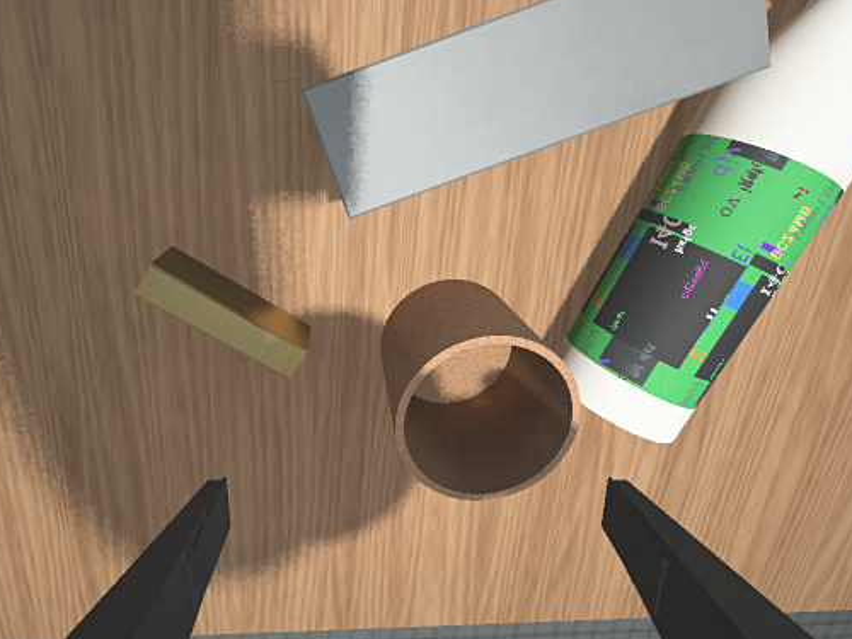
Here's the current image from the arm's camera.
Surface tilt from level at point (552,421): 90 deg
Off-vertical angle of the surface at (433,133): 90 deg
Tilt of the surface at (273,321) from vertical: 0 deg
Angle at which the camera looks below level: 67 deg
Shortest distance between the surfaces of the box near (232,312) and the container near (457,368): 1.1 inches
